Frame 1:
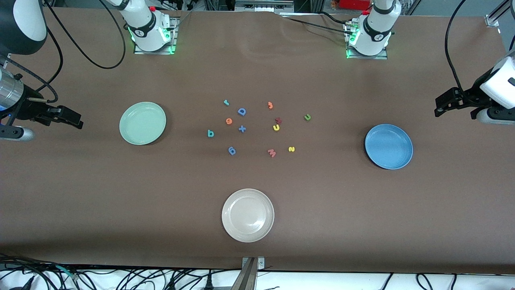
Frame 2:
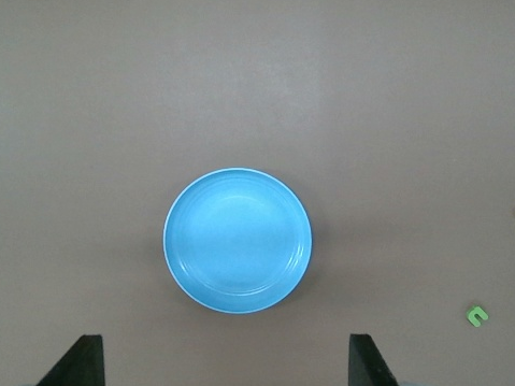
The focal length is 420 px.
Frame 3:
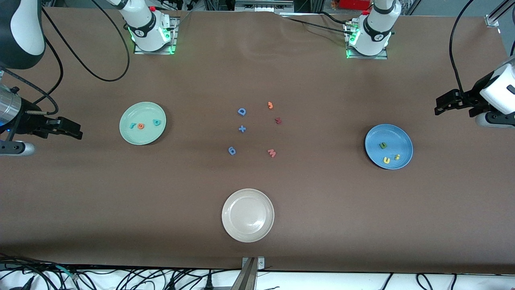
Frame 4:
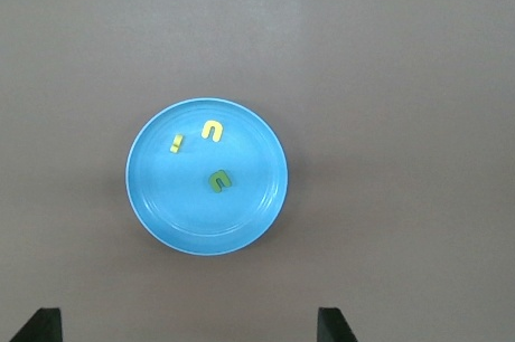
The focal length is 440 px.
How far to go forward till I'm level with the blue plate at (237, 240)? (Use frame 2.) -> 40.6 cm
